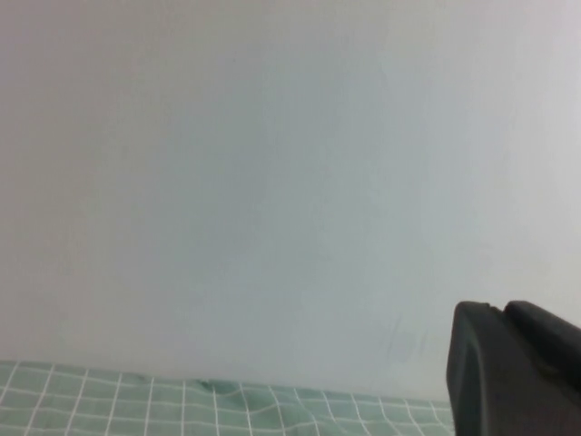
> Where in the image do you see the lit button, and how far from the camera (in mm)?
I don't see any lit button in this image.
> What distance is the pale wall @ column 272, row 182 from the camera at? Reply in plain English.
The scene depth at the pale wall @ column 272, row 182 is 750 mm.
